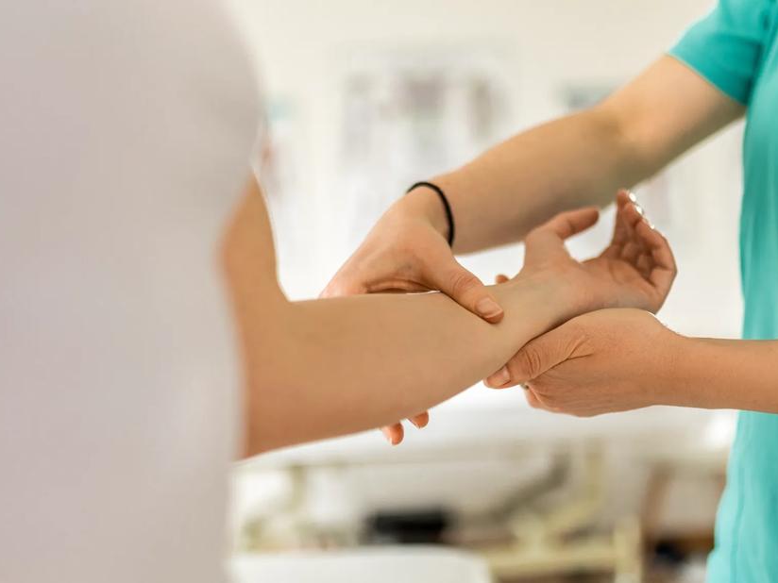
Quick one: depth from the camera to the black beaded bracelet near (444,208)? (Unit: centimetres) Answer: 103.6 centimetres
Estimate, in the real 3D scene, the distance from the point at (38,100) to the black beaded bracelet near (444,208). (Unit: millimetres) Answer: 474 millimetres
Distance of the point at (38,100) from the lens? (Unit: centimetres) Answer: 61.2 centimetres
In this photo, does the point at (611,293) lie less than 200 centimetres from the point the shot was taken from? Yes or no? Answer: yes
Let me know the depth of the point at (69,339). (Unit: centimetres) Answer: 60.8 centimetres
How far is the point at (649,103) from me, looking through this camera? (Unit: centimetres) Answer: 109.5 centimetres
